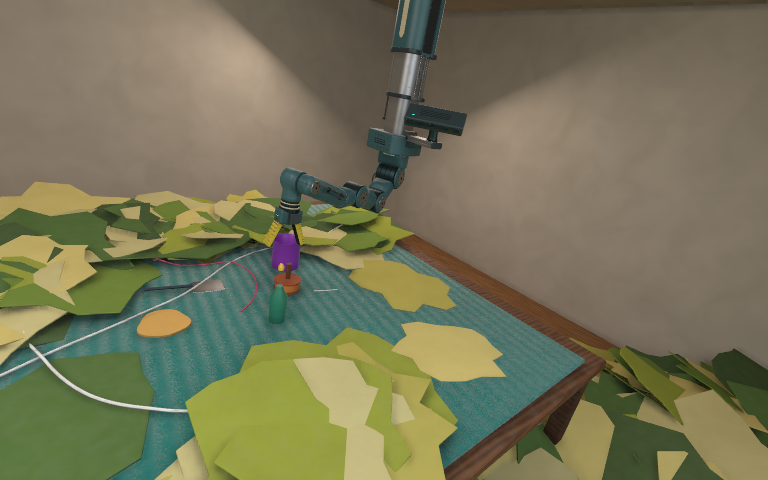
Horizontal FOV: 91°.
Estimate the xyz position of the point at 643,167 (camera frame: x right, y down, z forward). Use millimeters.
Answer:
(2047, -572, 2983)

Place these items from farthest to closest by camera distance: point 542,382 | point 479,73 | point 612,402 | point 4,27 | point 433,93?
1. point 433,93
2. point 479,73
3. point 4,27
4. point 612,402
5. point 542,382

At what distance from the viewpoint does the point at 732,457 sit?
5.747 feet

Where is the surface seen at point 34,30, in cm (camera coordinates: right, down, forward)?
(-256.9, -154.0, 278.1)

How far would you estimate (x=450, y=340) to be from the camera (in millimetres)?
1504

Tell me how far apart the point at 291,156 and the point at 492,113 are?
2310 mm

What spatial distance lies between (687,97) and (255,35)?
3730 millimetres

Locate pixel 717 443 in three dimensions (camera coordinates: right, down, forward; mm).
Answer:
(1612, 984, 1829)

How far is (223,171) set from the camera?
4041mm

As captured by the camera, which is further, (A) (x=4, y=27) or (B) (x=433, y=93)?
(B) (x=433, y=93)

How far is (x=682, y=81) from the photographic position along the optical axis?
2.75 metres

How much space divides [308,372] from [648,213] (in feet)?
9.94

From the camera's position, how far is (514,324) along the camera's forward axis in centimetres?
171.7

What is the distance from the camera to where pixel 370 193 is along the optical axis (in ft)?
4.96

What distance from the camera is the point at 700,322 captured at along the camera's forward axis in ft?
9.24

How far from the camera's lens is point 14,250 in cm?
146.1

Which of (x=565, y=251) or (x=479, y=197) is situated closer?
(x=565, y=251)

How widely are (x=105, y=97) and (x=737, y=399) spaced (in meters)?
5.01

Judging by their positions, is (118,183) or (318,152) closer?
(118,183)

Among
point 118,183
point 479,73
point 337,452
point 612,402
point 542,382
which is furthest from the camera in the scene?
point 479,73

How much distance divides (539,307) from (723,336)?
1.34m

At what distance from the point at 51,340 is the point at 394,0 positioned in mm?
4357

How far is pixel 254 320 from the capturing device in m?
1.41
